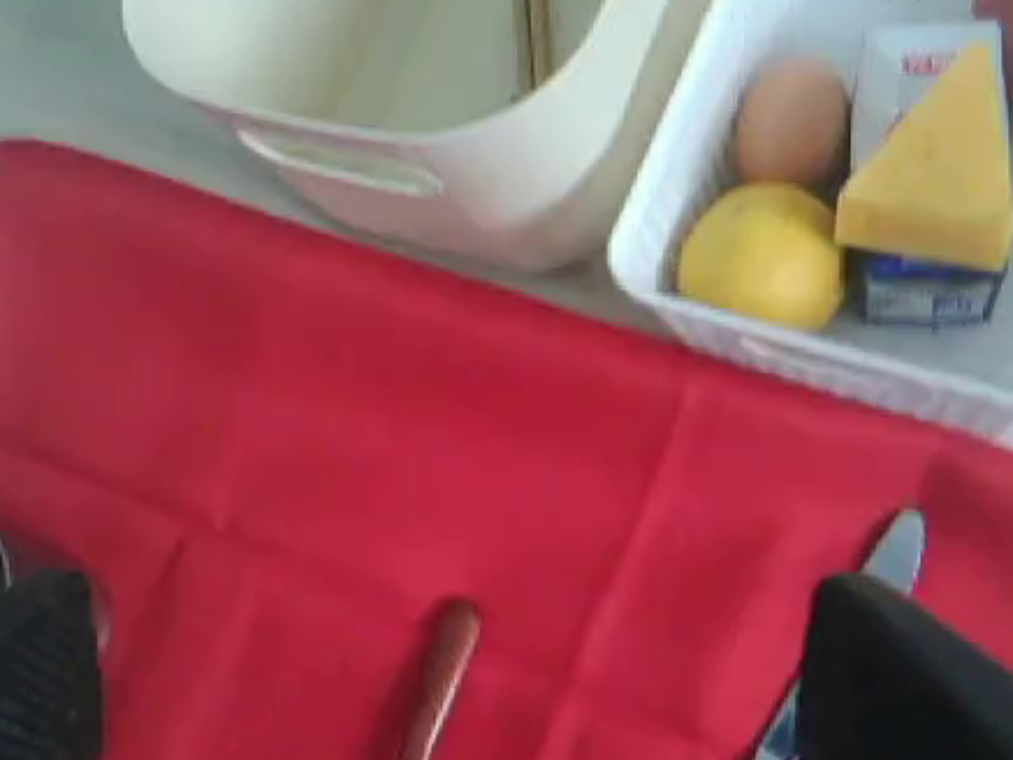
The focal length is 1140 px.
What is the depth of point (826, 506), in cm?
40.3
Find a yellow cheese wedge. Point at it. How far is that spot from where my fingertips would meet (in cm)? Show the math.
Where the fingertips would meet: at (459, 657), depth: about 12.0 cm
Yellow cheese wedge: at (930, 198), depth: about 35.1 cm
Ahead = object depth - fingertip depth = 35.1 - 12.0 = 23.1 cm
Right of the fingertips: about 14.7 cm
Down from the fingertips: about -7.6 cm
Straight-line distance = sqrt(ahead^2 + right^2 + down^2) = sqrt(23.1^2 + 14.7^2 + (-7.6)^2) = 28.4 cm
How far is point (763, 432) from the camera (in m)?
0.414
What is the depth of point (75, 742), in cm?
11.2
